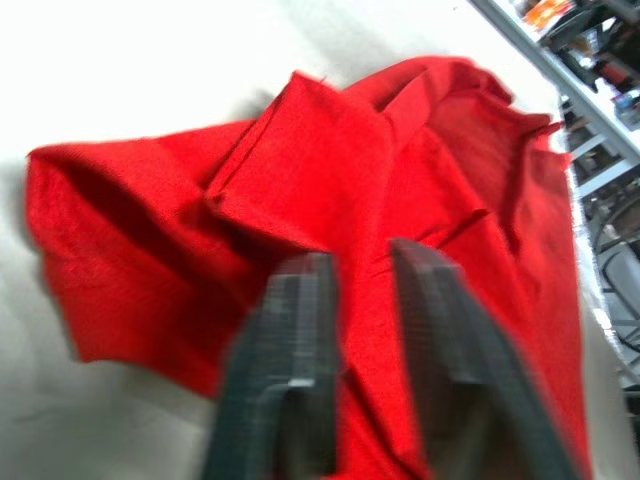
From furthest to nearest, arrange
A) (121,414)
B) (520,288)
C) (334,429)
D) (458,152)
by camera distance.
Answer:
(458,152)
(520,288)
(121,414)
(334,429)

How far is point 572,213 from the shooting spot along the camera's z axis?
1.023ft

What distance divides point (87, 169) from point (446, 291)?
9.4 centimetres

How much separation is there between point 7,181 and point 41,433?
62 millimetres

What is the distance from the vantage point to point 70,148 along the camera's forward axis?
0.098 m

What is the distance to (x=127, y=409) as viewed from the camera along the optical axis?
0.092 m

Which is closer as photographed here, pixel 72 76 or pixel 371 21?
pixel 72 76

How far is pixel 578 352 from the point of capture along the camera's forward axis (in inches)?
8.55

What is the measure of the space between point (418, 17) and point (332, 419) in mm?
455

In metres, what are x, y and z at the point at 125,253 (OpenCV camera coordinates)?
(-0.053, 0.004, 0.106)

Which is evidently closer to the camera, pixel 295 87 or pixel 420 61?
pixel 295 87

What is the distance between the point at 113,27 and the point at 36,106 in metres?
0.060

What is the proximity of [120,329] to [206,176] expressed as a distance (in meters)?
0.052

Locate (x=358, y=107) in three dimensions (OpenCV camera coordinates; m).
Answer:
(0.016, -0.057, 0.169)

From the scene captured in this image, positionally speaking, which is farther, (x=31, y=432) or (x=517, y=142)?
(x=517, y=142)

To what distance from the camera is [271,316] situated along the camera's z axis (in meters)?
0.067

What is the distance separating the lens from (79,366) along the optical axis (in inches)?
3.58

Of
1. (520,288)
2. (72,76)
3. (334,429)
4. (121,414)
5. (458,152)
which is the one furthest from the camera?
(458,152)

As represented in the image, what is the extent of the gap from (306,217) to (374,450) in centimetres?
7.4

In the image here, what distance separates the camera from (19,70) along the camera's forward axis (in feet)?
0.400

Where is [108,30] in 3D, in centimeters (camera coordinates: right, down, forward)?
(-8.4, -8.2, 15.4)

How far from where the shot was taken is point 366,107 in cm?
17.2

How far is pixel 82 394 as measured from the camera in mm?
89
